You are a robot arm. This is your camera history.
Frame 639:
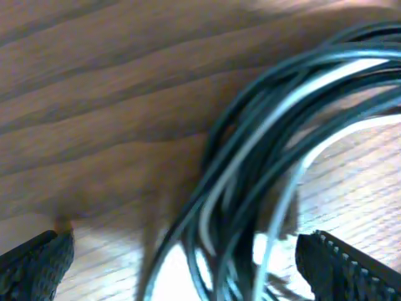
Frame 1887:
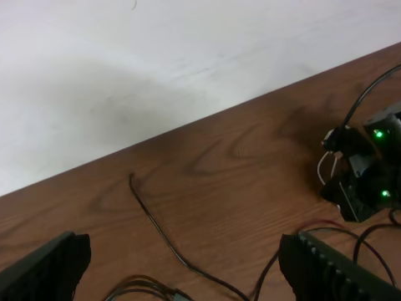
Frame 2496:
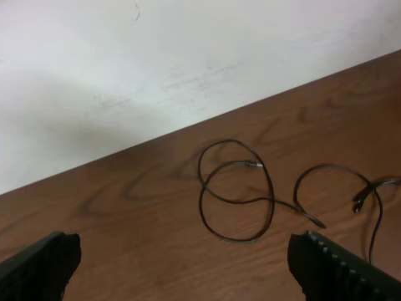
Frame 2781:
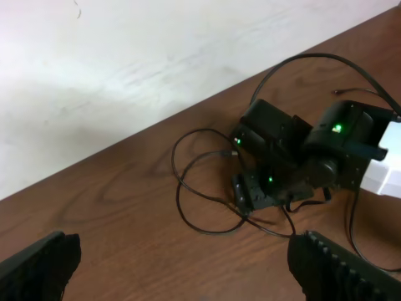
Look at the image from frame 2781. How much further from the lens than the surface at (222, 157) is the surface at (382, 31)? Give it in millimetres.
215mm.
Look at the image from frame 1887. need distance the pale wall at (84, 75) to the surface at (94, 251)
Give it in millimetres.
305mm.
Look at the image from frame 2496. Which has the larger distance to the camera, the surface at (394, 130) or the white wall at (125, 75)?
The surface at (394, 130).
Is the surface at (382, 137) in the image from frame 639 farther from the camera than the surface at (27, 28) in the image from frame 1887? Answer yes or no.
No.
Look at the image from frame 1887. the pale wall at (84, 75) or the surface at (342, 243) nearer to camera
The pale wall at (84, 75).
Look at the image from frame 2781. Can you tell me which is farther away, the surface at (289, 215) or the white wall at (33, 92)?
The surface at (289, 215).
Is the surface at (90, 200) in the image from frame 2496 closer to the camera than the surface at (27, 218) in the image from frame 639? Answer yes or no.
No.
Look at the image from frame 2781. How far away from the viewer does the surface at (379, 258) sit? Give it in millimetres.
482mm.
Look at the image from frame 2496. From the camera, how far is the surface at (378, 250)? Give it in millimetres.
512mm.
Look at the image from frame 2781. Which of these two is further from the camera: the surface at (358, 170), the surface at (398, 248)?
The surface at (398, 248).
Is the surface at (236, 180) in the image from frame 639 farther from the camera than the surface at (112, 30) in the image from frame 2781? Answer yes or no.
No.
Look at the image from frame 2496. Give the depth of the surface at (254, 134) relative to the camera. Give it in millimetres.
638mm.
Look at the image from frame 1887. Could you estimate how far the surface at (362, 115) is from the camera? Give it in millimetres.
593mm.
